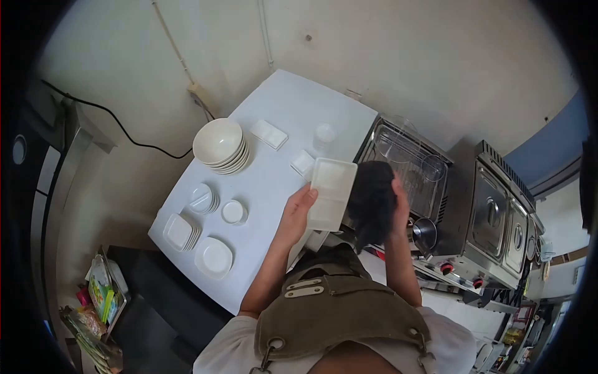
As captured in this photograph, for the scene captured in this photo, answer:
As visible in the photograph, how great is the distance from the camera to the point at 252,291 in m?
0.34

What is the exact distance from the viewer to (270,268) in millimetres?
327

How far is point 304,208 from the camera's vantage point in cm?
29.4

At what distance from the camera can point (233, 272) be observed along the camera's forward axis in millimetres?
519

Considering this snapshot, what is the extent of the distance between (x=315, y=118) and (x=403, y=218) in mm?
533

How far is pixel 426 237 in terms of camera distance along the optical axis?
588mm

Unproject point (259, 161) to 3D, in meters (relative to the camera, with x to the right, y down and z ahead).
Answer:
(-0.147, -0.078, 0.619)

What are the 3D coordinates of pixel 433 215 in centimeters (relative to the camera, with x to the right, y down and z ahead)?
(53.6, 12.5, 64.9)

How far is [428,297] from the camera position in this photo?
121.3 centimetres

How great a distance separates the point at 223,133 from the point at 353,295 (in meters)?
0.50

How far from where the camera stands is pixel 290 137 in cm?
65.8

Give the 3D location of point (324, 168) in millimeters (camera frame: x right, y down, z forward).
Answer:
(34, -26, 301)

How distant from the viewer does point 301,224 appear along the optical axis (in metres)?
0.30

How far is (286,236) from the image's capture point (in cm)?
30.5

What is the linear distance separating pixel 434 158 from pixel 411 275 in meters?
0.62
